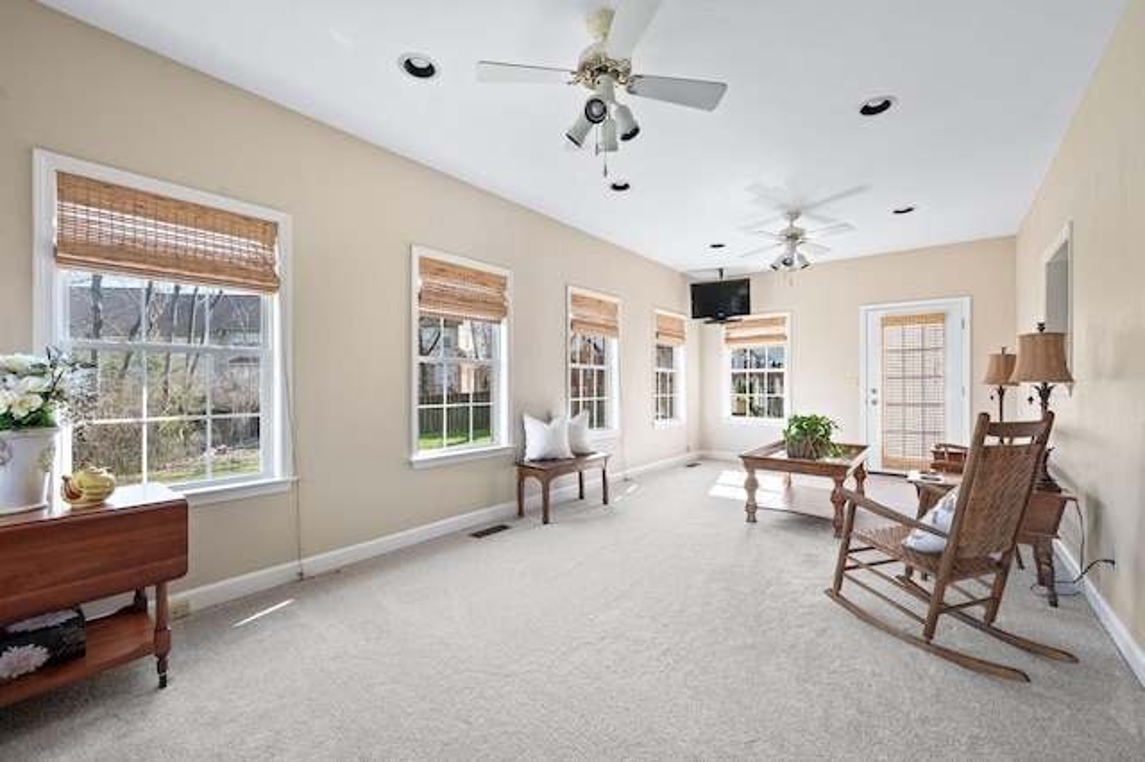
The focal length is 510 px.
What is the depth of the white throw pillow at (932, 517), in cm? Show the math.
Opposite edges: (959, 485), (907, 547)
Physical span ≈ 37.7 cm
Span in pixels = √((959 - 907)² + (547 - 485)²) = 81 px
Depth = focal length × physical span / span in pixels = 510 × 37.7 / 81 = 237.4 cm
